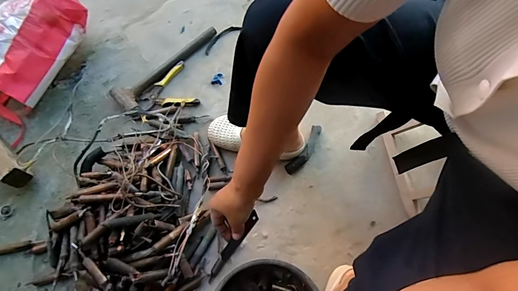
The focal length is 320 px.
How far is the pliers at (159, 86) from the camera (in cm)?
91.6
